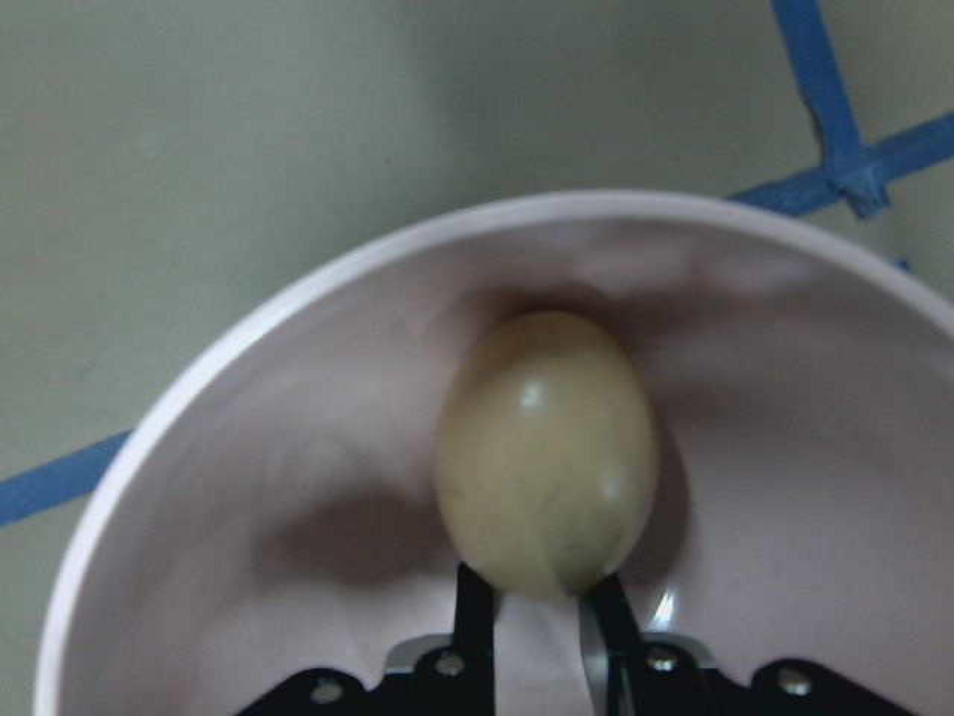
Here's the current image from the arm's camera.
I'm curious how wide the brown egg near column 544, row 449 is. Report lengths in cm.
4.7 centimeters
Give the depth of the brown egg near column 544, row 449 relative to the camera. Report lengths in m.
0.140 meters
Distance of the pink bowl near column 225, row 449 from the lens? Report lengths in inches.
6.1 inches
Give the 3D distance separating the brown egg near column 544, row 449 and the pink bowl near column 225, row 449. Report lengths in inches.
2.8 inches
